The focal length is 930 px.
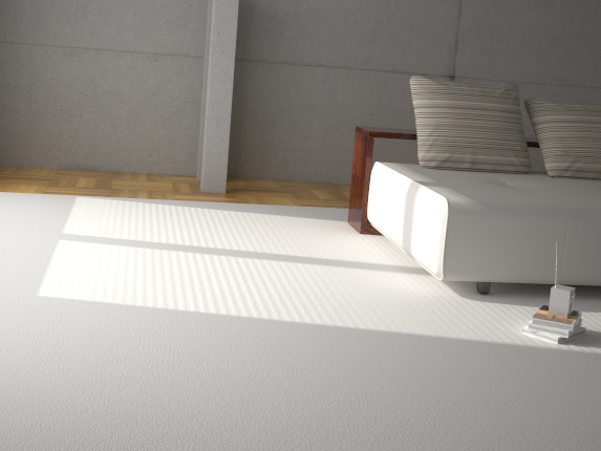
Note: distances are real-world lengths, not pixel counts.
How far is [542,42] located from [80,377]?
673 cm

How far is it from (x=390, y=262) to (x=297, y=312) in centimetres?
133

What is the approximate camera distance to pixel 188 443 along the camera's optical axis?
2916 millimetres

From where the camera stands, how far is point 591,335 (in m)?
4.42

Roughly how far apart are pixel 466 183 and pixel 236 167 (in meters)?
3.48

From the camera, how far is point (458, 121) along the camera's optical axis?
6.14 meters

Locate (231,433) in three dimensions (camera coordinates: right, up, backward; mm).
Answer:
(-220, -661, -3008)

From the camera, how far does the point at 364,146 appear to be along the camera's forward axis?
21.0ft

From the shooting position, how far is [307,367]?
3.67 metres

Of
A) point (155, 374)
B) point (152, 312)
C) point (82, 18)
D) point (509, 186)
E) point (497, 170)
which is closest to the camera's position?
point (155, 374)

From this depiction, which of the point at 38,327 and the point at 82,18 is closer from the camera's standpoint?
the point at 38,327

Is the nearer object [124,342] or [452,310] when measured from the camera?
[124,342]

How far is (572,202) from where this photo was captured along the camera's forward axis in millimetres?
5051

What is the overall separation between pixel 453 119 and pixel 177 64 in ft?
10.3

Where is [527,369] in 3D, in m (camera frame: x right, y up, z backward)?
(0.93, -0.59, -3.85)

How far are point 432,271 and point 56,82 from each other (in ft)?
15.0

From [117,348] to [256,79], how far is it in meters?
5.11

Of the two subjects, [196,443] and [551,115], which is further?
[551,115]

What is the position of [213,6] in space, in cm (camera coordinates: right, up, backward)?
(-70, 177, -740)

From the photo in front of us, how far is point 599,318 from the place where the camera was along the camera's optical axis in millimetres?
4732

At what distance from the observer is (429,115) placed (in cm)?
617

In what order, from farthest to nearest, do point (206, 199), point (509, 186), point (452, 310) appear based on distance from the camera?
point (206, 199) → point (509, 186) → point (452, 310)

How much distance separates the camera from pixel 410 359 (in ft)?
12.7
